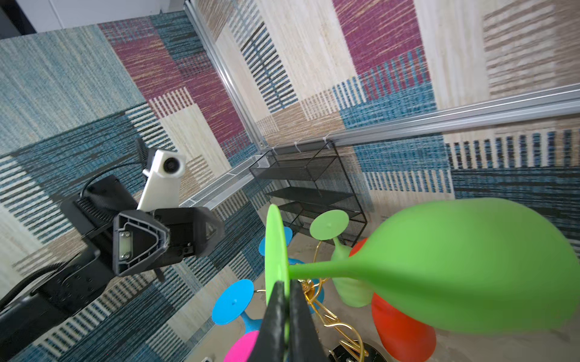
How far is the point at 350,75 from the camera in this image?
47.6 cm

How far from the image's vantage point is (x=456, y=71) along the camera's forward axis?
35.1 centimetres

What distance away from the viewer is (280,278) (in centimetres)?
9.3

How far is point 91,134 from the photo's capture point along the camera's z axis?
0.578 m

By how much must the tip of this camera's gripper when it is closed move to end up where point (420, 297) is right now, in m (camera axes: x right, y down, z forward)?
(0.072, 0.009, 0.015)

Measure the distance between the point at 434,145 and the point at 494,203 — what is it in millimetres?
379

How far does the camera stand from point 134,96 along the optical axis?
2.094 feet

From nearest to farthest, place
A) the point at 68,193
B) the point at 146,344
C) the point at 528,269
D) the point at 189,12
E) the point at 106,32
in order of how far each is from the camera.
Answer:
the point at 528,269, the point at 68,193, the point at 106,32, the point at 146,344, the point at 189,12

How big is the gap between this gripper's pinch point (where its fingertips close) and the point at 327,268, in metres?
0.032

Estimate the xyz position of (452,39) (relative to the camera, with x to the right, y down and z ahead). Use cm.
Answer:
(27.0, -21.2, 33.3)

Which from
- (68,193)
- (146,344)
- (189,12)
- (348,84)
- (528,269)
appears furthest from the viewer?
(189,12)

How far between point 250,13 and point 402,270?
0.680 metres

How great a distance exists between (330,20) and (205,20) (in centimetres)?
52.3

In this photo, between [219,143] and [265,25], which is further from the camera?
[219,143]

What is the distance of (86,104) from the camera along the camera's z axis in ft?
1.874

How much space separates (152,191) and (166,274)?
0.564 meters

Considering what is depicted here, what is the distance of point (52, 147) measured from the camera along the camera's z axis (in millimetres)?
533

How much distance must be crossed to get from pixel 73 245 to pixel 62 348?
10.25 inches

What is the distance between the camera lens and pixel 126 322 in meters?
0.632

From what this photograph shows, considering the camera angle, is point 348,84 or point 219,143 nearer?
point 348,84

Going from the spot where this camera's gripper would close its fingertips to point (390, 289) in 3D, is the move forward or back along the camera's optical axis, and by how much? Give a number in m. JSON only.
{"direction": "forward", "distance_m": 0.021}

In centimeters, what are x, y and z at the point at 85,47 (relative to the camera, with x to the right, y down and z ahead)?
(-56.3, -34.4, 57.1)

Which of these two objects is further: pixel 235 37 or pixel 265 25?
pixel 235 37

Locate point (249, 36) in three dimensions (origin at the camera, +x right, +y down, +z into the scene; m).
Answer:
(-0.115, -0.404, 0.619)

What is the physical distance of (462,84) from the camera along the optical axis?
0.356m

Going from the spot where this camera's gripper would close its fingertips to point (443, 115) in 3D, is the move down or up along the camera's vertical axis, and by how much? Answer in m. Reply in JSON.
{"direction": "up", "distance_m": 0.154}

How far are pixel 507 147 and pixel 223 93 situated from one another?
83.0 centimetres
